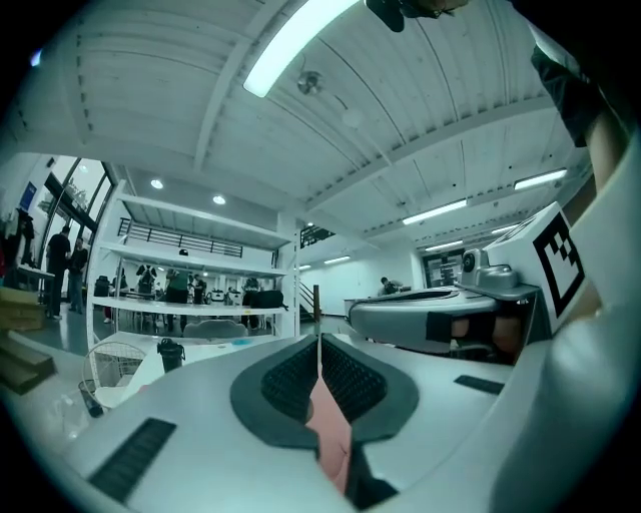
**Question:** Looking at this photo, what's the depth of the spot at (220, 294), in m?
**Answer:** Close to 4.491 metres.

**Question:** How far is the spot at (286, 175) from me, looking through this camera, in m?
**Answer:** 2.112 metres from the camera.

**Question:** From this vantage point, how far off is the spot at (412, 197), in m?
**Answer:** Estimated at 2.368 metres.

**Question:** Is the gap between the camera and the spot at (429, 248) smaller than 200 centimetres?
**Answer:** No

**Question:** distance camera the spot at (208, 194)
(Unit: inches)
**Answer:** Its depth is about 81.1 inches.

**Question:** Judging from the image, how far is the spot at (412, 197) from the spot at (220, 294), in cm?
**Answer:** My estimate is 582.5 centimetres.

